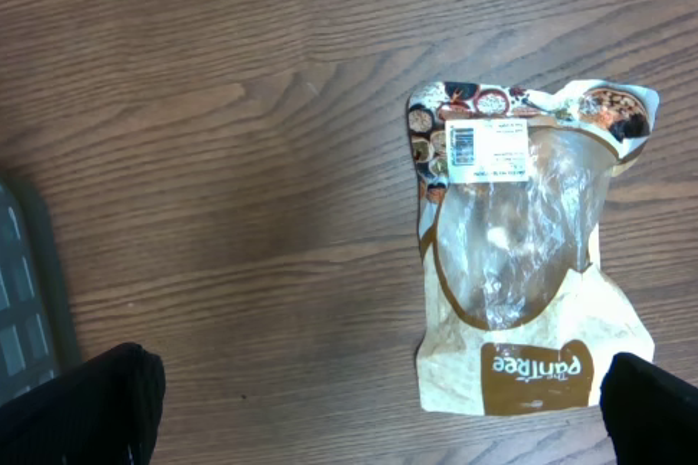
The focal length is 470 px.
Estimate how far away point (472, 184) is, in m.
0.289
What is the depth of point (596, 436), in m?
0.332
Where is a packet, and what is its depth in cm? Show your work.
Location: (521, 150)
Edge pixels: (532, 91), (535, 411)
Size in the image = sqrt((535 - 532)^2 + (411 - 91)^2) = 320 px
Real size: about 20.3 cm
Distance from the camera = focal length * real size / size in the image = 470 * 20.3 / 320 = 29.8 cm
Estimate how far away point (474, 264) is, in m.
0.303
